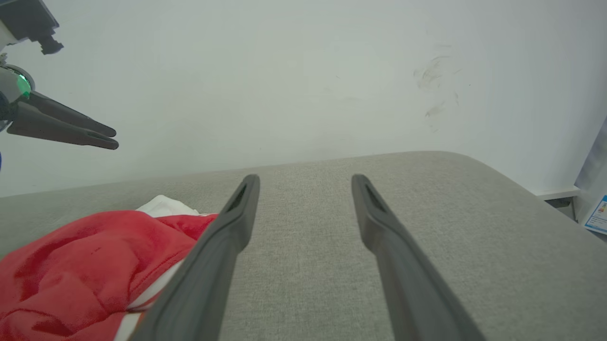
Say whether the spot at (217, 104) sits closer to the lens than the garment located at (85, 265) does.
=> Nope.
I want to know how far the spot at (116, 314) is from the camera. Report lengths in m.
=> 0.136
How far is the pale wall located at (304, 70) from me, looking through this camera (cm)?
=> 51.4
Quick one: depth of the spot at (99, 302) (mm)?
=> 134
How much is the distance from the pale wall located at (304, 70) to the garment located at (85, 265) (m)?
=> 0.485
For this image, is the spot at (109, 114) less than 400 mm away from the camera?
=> Nope.
